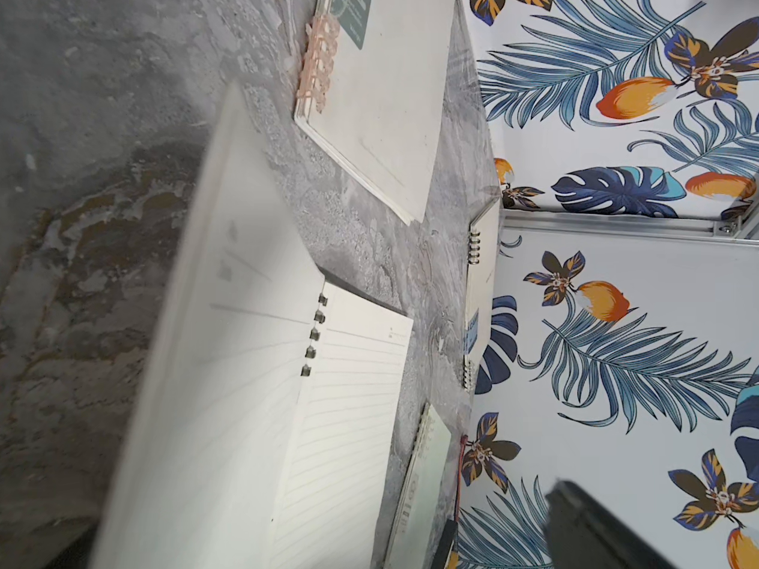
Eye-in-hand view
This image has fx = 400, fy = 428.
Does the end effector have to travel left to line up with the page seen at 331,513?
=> yes
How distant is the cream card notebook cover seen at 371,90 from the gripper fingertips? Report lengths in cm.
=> 23.6 cm
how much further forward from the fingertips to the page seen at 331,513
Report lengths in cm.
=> 12.3 cm
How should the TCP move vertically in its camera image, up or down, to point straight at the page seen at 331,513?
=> down
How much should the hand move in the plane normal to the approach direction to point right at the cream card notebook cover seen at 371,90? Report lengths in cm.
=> right: 0.7 cm, up: 7.1 cm
